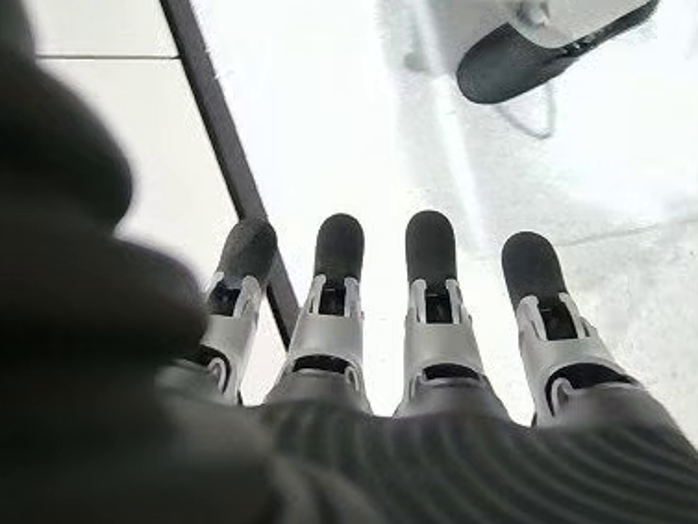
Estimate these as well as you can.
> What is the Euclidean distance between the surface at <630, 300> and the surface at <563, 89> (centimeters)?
22.7 cm
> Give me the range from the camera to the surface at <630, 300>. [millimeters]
574 mm
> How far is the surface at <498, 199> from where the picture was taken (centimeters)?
59.7 cm
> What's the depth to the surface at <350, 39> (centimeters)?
60.2 cm
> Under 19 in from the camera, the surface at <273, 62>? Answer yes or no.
No
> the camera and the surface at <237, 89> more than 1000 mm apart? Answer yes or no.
No
